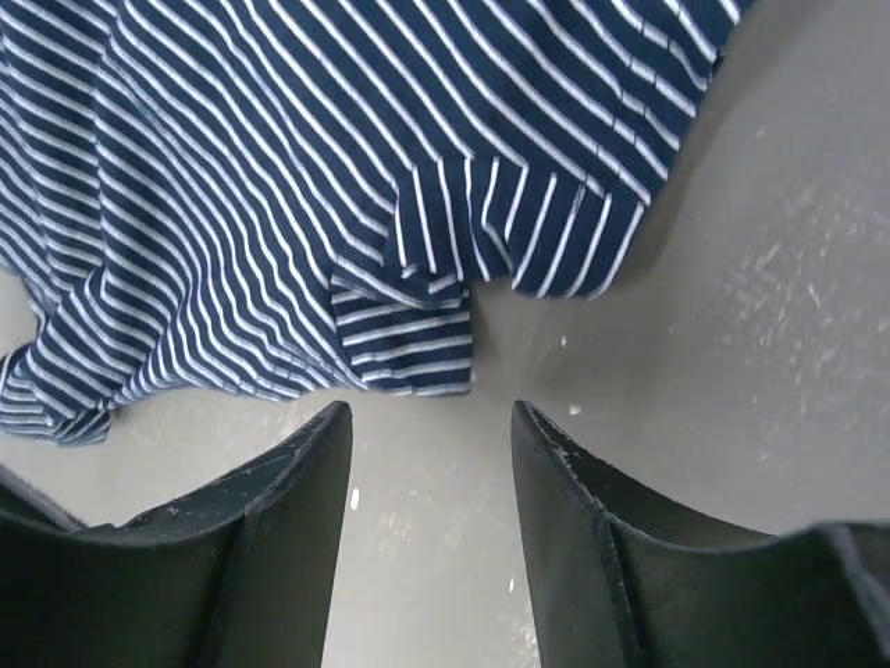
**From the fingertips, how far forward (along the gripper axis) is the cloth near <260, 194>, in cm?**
About 5.4 cm along the axis.

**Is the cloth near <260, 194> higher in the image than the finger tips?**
Yes.

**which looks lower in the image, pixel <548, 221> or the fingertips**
The fingertips are lower in the image.

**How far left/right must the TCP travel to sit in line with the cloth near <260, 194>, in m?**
Around 0.050 m left.

